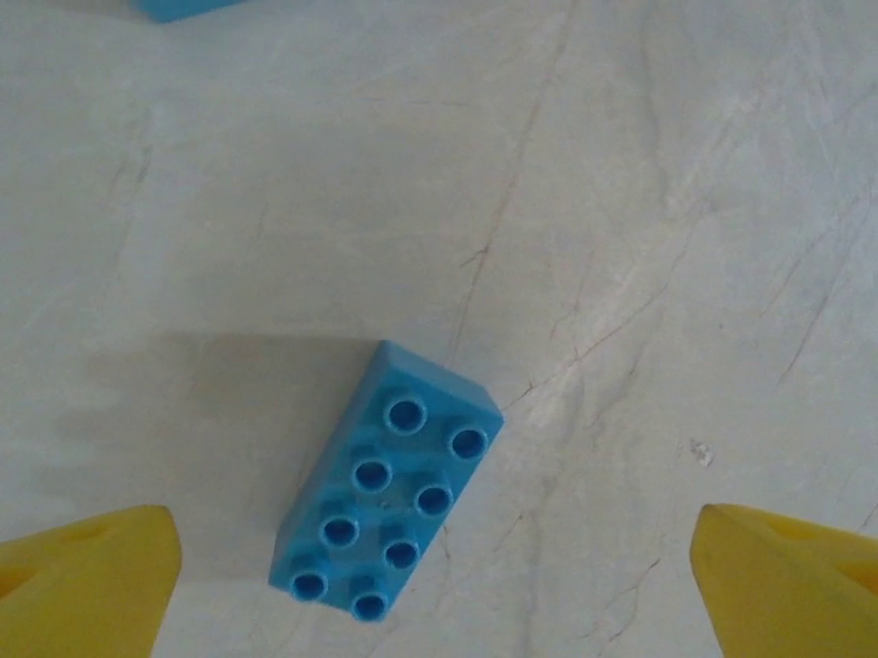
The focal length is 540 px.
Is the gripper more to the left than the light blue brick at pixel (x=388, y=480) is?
No

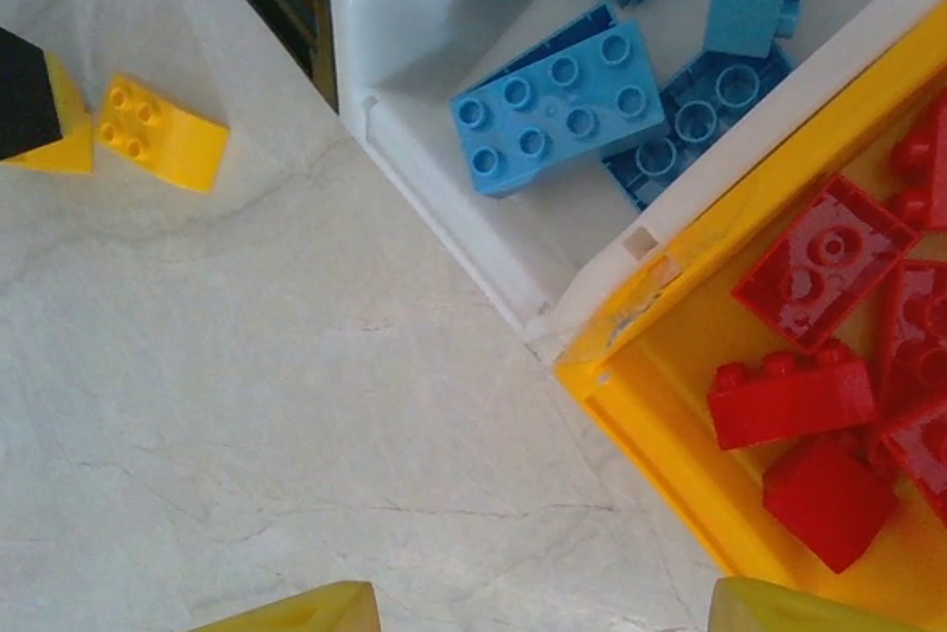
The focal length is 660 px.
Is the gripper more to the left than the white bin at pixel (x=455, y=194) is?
No

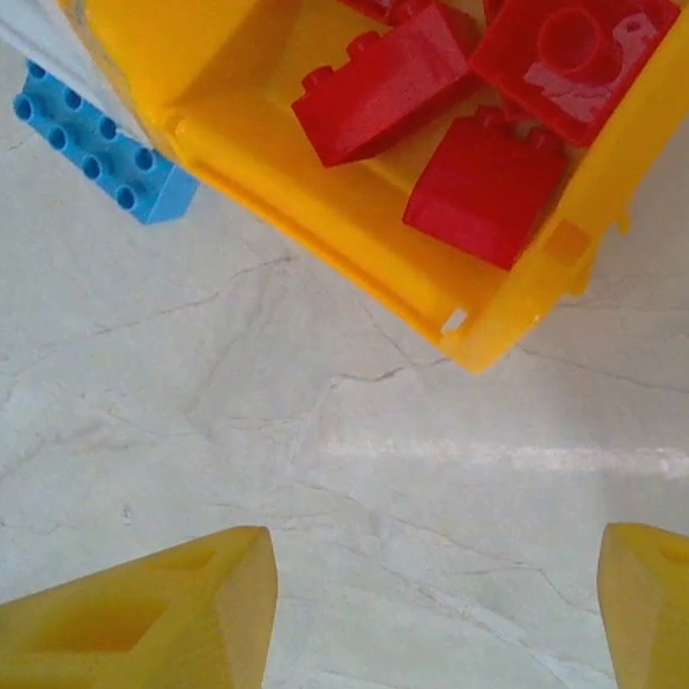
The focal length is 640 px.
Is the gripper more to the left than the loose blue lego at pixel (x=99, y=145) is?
No

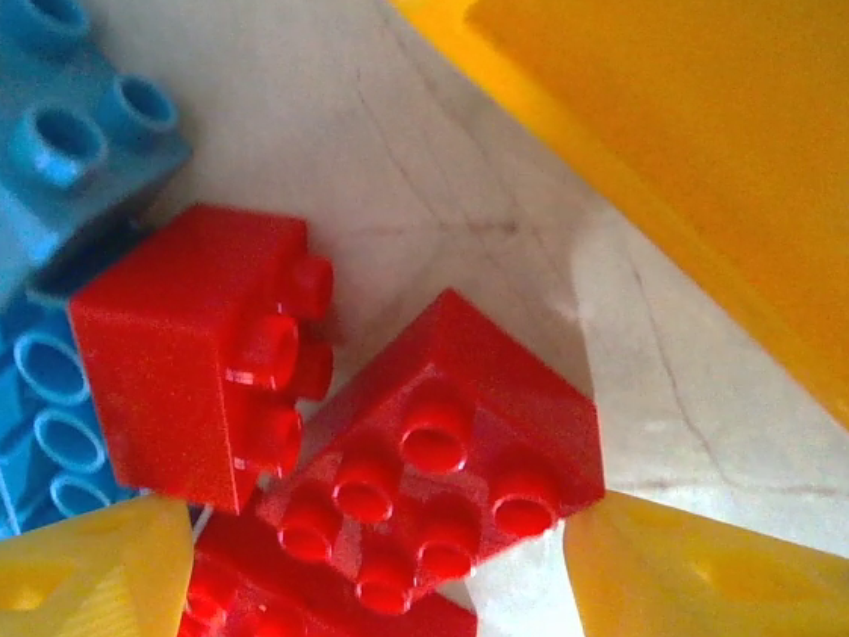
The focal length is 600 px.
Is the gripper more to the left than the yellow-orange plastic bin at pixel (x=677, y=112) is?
Yes

